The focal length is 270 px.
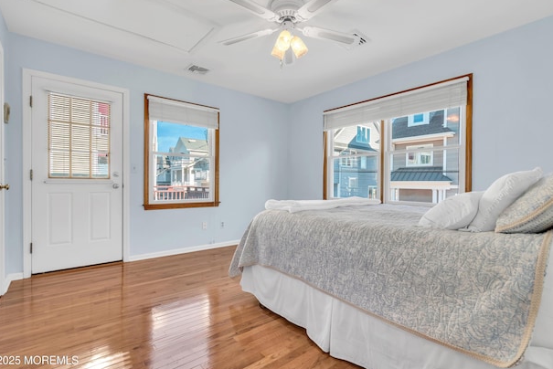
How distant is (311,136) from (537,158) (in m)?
2.85

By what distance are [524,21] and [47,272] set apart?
206 inches

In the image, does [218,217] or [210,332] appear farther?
[218,217]

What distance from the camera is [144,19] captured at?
2.39 metres

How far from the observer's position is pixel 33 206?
281cm

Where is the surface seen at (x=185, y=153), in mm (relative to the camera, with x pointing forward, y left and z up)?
(3883, 1315, 442)

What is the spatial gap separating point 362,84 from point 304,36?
140 centimetres

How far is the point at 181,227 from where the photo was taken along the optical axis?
3762mm

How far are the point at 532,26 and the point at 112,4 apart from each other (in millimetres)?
3620

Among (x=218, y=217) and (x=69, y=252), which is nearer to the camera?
(x=69, y=252)

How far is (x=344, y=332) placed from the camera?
58.6 inches

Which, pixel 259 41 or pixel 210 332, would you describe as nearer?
pixel 210 332

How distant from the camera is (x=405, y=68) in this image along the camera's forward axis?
3.25 metres

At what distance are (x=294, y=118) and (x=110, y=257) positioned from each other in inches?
138

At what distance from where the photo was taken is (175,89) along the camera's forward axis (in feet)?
12.1

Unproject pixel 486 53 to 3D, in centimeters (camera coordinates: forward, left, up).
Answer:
(263, -208, 130)

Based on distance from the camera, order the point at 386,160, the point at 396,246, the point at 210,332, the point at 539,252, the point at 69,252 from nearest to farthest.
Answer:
the point at 539,252
the point at 396,246
the point at 210,332
the point at 69,252
the point at 386,160

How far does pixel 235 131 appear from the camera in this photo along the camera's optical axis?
14.0ft

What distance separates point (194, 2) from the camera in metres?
2.14

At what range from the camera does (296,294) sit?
182cm

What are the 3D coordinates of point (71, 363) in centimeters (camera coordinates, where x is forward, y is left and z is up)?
(146, 110, -97)

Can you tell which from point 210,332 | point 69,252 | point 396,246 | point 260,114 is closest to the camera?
point 396,246

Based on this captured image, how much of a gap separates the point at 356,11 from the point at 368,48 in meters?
0.70
